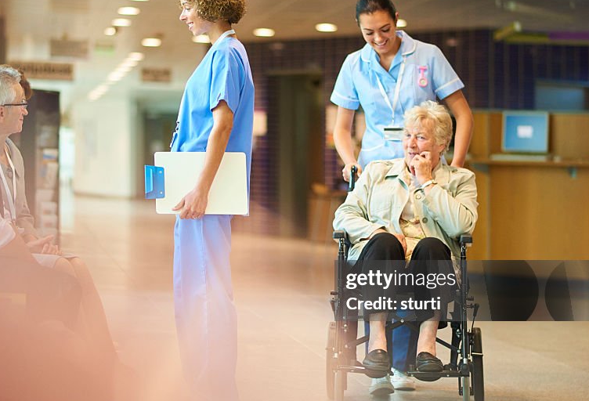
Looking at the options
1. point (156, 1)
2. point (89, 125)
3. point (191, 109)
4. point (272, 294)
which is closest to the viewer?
point (191, 109)

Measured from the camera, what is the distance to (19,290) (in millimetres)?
5446

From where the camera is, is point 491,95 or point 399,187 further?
point 491,95

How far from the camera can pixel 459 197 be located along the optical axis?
6.94 meters

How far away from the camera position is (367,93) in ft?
25.0

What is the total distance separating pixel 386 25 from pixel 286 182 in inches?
791

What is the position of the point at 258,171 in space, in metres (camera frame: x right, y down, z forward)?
(-0.52, -0.42, 27.18)

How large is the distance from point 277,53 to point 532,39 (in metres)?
4.40

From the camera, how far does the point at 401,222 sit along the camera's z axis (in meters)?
7.01

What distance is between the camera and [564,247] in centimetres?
1517

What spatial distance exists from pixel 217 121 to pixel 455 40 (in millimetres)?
17321

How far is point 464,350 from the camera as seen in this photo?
21.8 feet

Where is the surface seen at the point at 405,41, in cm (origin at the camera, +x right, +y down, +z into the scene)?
(45, -64, 755)

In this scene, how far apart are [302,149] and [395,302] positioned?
22096 mm

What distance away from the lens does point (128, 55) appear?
31.4 metres

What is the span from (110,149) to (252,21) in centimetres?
3396

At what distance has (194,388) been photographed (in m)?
6.42

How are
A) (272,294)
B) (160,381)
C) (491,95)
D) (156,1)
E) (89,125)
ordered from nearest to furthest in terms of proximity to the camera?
(160,381) → (272,294) → (156,1) → (491,95) → (89,125)

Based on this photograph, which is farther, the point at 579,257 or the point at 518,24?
the point at 518,24

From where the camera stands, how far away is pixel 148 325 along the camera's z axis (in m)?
10.1

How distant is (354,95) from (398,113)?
33 cm

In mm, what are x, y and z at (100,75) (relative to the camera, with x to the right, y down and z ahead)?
(-4286, -2763, 41231)

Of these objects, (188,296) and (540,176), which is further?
(540,176)
